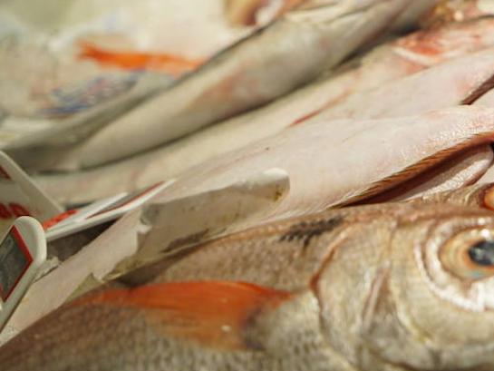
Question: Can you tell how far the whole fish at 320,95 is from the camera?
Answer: 80.3 centimetres.

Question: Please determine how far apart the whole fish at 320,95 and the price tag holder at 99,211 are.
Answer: 14.0 centimetres.

